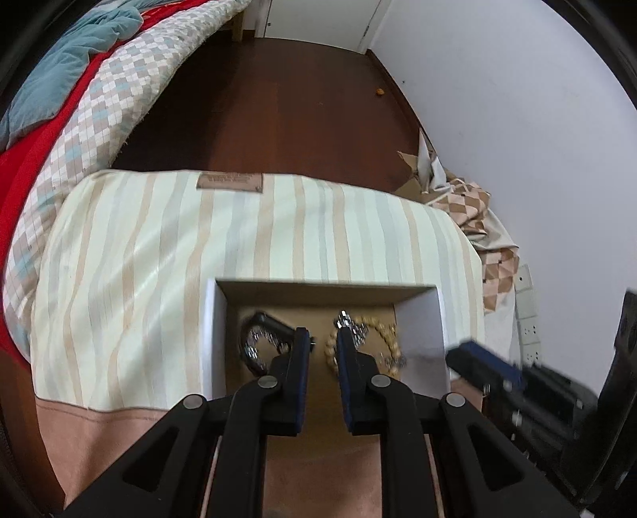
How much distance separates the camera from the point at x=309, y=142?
898 millimetres
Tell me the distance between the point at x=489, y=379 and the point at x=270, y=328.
158 millimetres
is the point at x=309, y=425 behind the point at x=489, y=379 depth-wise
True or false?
true
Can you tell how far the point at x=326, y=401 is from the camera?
202 millimetres
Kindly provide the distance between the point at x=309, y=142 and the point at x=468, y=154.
675 millimetres
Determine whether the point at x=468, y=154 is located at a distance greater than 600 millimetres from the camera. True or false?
true
